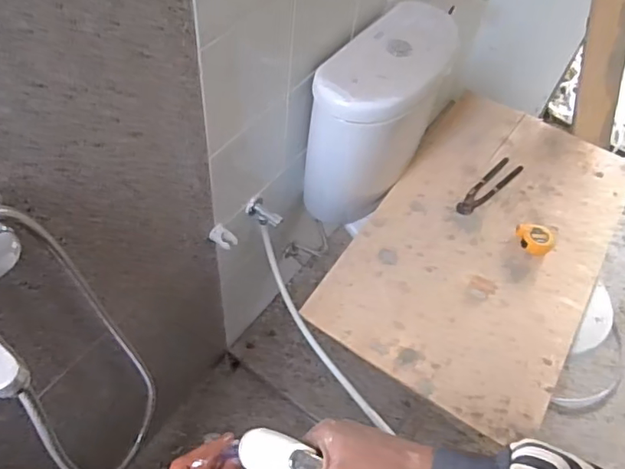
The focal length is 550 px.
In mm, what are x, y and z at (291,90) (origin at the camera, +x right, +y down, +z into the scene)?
(-38, -256, 975)

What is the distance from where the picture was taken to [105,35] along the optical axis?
0.557 metres

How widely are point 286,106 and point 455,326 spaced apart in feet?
1.731

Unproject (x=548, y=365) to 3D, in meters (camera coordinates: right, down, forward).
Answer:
(0.438, 0.244, 1.018)

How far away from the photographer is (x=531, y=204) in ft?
4.114

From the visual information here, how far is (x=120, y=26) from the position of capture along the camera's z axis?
0.567 metres

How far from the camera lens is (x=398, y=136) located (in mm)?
1083

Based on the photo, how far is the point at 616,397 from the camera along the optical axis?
1.491 meters

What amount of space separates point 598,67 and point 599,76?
0.079 feet

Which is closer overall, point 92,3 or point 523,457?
point 523,457

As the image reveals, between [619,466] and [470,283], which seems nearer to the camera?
[470,283]

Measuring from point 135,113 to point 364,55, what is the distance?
1.643ft

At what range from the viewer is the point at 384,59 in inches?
39.44

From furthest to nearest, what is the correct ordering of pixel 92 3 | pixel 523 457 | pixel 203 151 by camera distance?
pixel 203 151 > pixel 92 3 > pixel 523 457

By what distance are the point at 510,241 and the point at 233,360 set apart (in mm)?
770

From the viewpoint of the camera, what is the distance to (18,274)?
2.132 ft

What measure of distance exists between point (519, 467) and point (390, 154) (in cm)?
82.5

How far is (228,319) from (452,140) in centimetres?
72.9

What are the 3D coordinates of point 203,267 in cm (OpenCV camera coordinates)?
(-21.1, 6.3, 105.8)

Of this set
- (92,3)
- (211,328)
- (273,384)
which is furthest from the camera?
(273,384)

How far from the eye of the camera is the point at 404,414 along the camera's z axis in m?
1.412

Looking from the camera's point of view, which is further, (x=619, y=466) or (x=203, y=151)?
(x=619, y=466)

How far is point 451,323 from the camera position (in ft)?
3.489
